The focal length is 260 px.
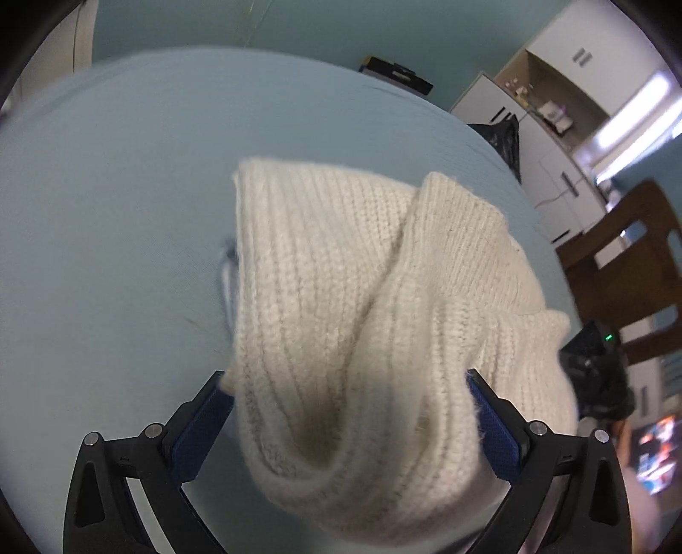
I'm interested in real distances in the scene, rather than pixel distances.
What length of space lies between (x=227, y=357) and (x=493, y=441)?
145mm

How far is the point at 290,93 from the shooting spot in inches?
12.29

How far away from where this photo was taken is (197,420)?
2.89 inches

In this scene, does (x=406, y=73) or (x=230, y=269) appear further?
(x=406, y=73)

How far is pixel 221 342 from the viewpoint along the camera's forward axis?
147mm

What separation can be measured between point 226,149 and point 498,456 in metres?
0.30

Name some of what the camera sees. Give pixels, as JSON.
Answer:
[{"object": "wooden chair", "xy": [631, 273]}, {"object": "blue cloth", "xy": [119, 205]}, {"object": "cream knit hat", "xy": [362, 307]}]

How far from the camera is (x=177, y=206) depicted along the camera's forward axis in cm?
17.3

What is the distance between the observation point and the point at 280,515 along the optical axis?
116 mm

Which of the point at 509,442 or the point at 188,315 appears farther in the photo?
the point at 188,315

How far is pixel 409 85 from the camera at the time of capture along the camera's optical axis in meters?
1.13

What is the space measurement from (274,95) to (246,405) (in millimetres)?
396

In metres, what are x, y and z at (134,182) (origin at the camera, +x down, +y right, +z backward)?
(-0.101, -0.189, -0.163)

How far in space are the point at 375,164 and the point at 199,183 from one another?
207 millimetres

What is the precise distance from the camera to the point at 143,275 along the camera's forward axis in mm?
143

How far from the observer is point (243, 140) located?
0.751 feet

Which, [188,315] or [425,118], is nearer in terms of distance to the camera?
[188,315]

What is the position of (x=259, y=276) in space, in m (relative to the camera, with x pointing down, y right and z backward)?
(-0.008, -0.036, -0.107)
